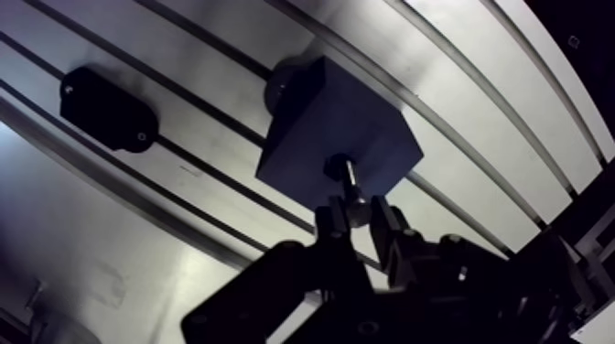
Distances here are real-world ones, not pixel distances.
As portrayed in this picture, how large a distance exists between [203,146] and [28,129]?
199mm

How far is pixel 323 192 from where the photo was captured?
22.0cm

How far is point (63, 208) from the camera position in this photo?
1.060ft

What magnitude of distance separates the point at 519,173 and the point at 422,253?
23.2 cm

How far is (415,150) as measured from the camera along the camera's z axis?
7.95 inches

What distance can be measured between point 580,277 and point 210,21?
1.935 meters

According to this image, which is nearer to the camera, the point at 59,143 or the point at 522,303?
the point at 522,303

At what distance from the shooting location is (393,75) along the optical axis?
24.5 cm

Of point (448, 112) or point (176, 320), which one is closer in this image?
point (448, 112)

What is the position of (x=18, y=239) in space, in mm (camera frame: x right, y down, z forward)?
(-375, 87, 364)

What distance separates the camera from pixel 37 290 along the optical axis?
40.4 cm

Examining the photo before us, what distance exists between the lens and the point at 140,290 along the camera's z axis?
384 mm

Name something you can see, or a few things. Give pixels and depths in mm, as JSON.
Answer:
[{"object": "blue block", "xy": [334, 128], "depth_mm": 197}]

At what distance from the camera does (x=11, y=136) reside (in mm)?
278

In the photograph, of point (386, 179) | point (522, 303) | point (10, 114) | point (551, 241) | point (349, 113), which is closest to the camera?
point (522, 303)

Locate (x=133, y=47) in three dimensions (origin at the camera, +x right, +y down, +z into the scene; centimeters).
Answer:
(-12.7, -10.1, 24.3)

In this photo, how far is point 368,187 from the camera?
216 millimetres

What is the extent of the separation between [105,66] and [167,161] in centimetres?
10.2
